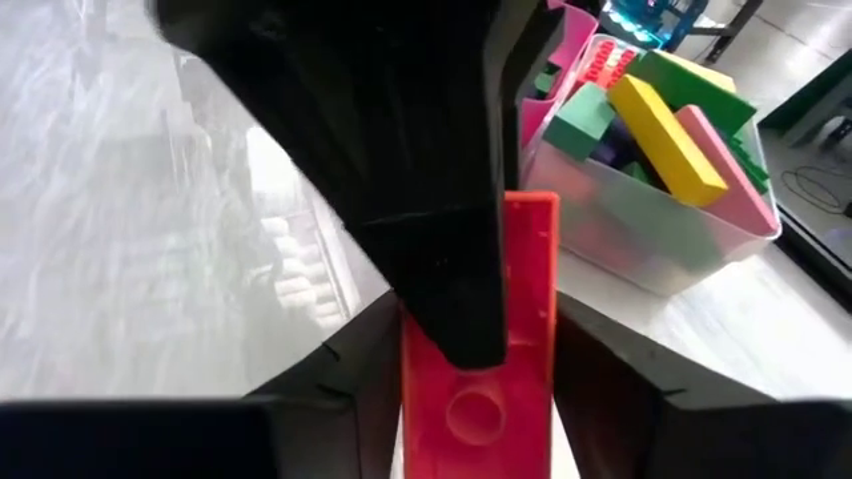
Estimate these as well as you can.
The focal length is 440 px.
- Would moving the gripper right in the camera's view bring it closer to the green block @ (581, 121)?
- Yes
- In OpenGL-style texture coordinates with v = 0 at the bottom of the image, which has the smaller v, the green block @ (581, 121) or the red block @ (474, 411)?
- The red block
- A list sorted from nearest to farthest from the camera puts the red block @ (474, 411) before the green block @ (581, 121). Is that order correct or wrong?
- Correct
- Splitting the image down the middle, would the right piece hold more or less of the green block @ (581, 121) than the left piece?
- More
